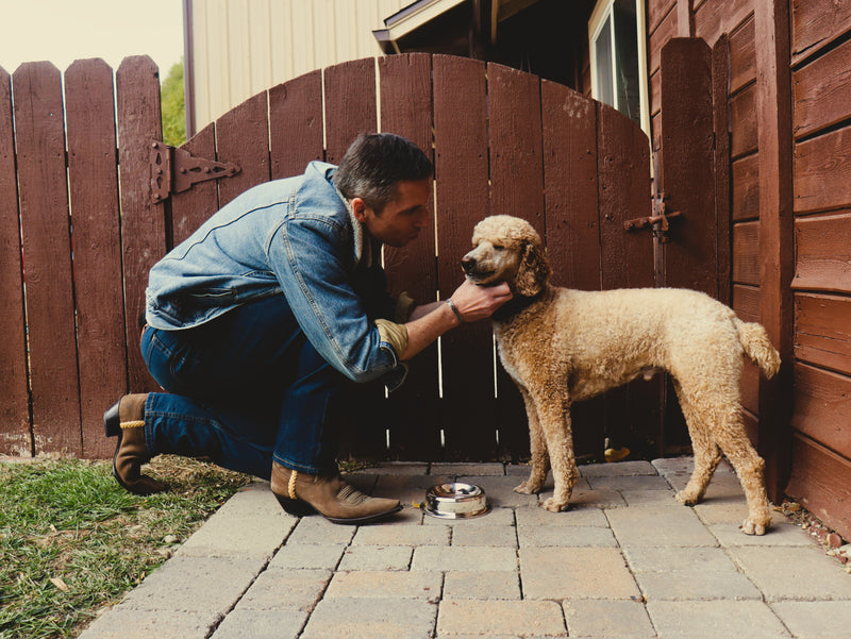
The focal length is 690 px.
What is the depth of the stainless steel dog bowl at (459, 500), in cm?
286.5
